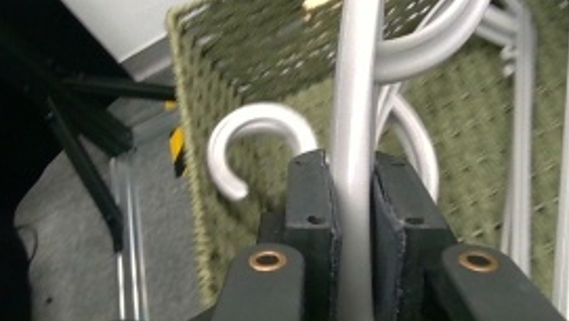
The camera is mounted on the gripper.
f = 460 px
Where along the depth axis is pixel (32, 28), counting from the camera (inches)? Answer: About 43 inches.
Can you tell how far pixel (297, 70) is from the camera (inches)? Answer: I'd say 15 inches.
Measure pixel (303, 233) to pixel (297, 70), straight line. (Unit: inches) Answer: Around 12 inches.
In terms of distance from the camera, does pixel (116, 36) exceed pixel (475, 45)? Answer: Yep
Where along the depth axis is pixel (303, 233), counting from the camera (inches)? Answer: Around 3 inches.
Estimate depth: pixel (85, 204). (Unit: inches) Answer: Depth: 52 inches.
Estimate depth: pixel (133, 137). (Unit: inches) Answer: 55 inches or so.
